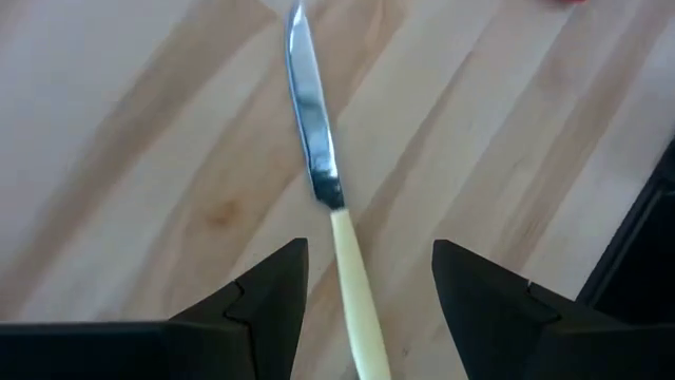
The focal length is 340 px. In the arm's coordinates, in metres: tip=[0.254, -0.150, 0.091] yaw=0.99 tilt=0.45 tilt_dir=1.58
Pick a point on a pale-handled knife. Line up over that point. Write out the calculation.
Pale-handled knife: pixel (364, 330)
Where the gripper would land: (300, 212)
Error right in the picture: about 0.036 m
Error up in the picture: about -0.072 m
Picture right, in the arm's axes = (cos(yaw), sin(yaw)) = (cos(0.99), sin(0.99)) = (0.549, 0.836)
Picture up, in the arm's axes = (-sin(yaw), cos(yaw)) = (-0.836, 0.549)
Move = error right * picture right + error up * picture up = 0.036 * (0.549, 0.836) + (-0.072) * (-0.836, 0.549) = (0.080, -0.009) m
Target = tip + move = (0.254, -0.150) + (0.080, -0.009) = (0.334, -0.159) m
Length of the move = sqrt(0.080^2 + (-0.009)^2) = 0.081 m
Lined up before moving (within 0.02 m)? 0.081 >= 0.02, so no
